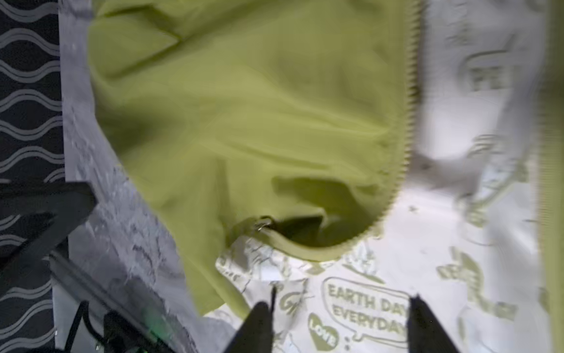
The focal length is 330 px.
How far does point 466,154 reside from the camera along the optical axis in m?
0.173

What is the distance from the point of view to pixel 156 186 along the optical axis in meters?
0.290

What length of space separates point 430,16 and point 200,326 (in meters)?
0.355

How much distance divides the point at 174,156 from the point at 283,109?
10.6 centimetres

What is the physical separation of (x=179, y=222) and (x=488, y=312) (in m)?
0.234

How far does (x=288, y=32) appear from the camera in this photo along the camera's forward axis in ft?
0.603

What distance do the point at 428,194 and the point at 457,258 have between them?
39 mm

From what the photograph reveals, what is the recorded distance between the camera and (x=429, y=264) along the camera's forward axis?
7.92 inches

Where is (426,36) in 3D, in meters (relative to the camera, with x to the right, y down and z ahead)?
(0.085, -0.077, 0.175)

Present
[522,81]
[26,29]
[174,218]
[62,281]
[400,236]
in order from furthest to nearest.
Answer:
[62,281] > [26,29] > [174,218] > [400,236] > [522,81]

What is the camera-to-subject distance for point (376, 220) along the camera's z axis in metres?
0.178

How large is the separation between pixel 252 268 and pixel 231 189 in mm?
64

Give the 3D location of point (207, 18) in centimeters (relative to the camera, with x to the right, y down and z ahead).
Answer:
(-4.4, -9.2, 20.6)

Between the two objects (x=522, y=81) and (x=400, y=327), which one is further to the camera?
(x=400, y=327)

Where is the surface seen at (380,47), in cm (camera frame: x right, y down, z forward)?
(5.3, -6.5, 16.5)

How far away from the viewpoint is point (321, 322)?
0.269m

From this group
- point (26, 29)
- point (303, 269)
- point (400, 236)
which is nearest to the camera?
point (400, 236)

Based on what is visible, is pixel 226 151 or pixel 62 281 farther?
pixel 62 281

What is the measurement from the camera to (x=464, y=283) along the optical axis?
0.188 m

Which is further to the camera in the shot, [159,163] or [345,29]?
[159,163]

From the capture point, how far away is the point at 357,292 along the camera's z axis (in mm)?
242

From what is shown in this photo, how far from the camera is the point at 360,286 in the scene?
0.239 meters

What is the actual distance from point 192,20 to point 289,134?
90 millimetres
